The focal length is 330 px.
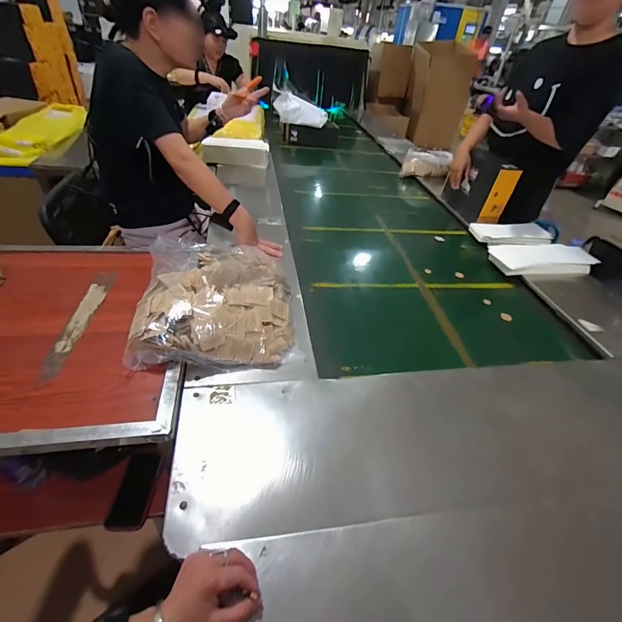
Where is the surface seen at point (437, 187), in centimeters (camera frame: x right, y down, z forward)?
(70.6, -69.1, 186.5)

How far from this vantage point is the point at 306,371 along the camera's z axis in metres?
0.714

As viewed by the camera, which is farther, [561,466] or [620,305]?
[620,305]

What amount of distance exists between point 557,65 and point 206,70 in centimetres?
194.7

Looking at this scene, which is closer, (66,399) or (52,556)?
(66,399)

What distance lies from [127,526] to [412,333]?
0.825 metres

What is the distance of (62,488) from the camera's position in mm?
744

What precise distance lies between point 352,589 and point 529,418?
19.63 inches

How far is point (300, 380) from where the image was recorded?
2.231 feet

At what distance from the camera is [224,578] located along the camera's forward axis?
0.365m

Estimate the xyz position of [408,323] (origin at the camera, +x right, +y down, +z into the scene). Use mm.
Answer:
(286, 38, 981)

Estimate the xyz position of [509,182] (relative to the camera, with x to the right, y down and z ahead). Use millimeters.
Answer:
(834, -540, 1404)

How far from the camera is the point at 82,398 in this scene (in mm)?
584

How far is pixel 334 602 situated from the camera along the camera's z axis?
0.414m

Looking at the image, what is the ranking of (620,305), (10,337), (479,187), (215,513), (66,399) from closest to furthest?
(215,513) < (66,399) < (10,337) < (620,305) < (479,187)

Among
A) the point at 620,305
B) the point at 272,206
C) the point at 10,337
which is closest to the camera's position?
the point at 10,337

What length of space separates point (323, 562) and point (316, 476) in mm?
130

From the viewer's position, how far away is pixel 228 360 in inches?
26.64

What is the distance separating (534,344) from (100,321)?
1.400m

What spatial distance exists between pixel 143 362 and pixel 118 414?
0.324 ft

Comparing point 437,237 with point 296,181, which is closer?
point 437,237

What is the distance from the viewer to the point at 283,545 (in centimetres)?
43.8

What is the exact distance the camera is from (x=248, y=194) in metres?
1.693
